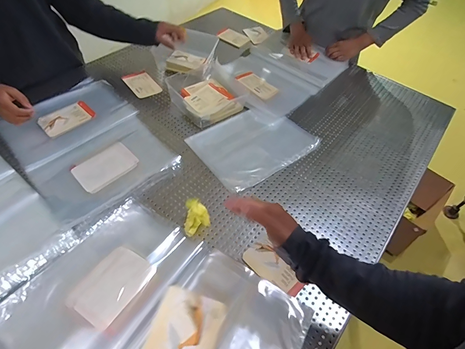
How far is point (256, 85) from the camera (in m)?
0.97
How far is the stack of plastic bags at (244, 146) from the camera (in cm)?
81.5
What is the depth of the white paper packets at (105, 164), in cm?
72.1
